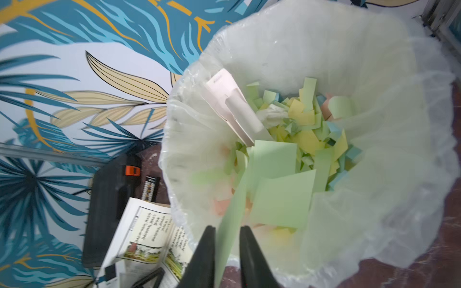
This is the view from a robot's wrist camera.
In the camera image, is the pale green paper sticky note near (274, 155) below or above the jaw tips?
Above
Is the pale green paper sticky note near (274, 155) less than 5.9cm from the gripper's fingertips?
No
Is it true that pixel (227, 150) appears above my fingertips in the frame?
Yes
